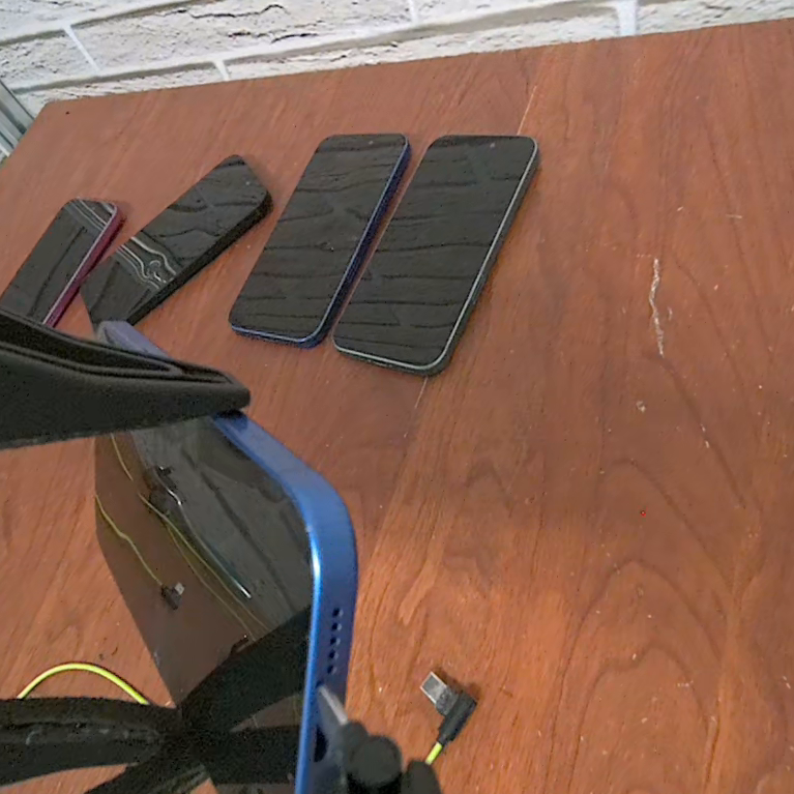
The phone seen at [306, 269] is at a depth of 0.411m.
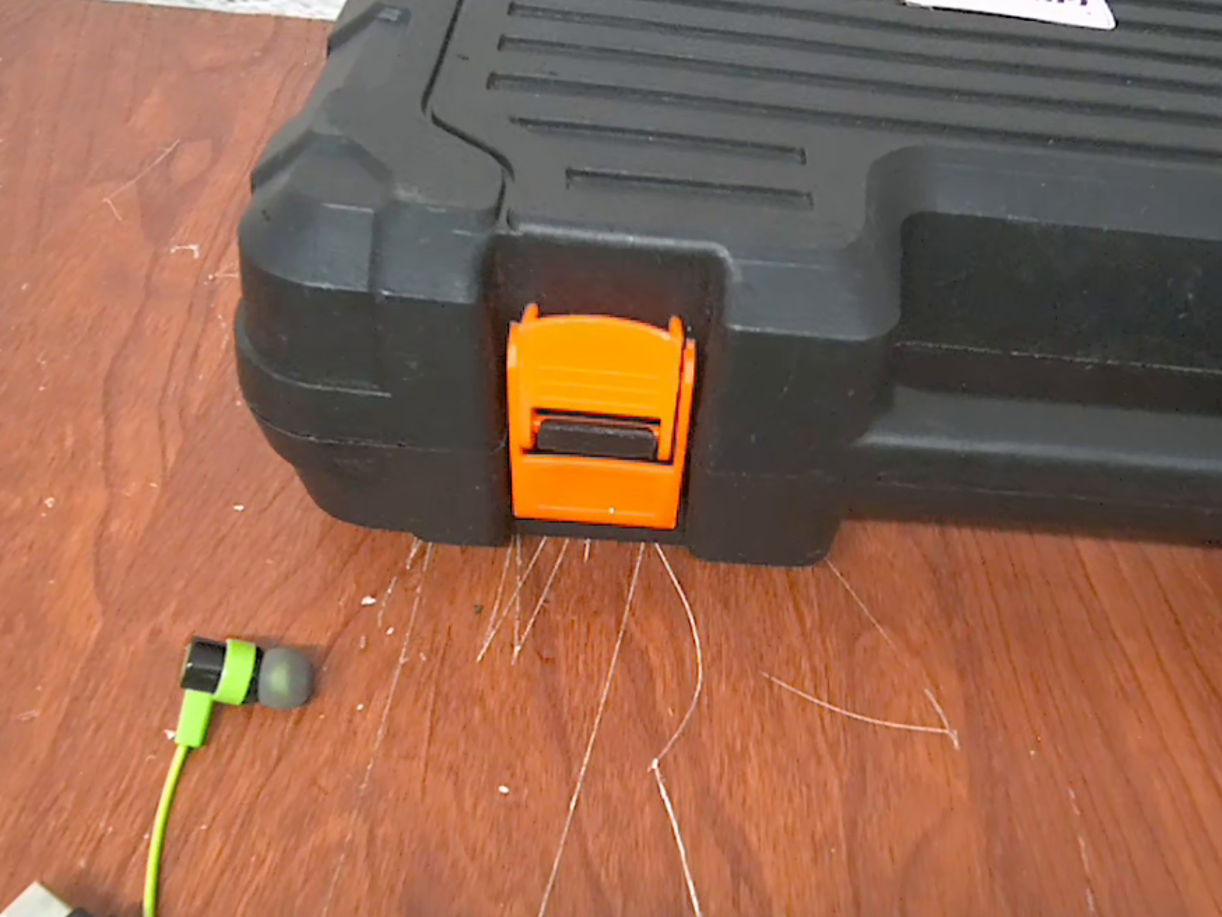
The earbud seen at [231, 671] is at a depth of 0.181m.
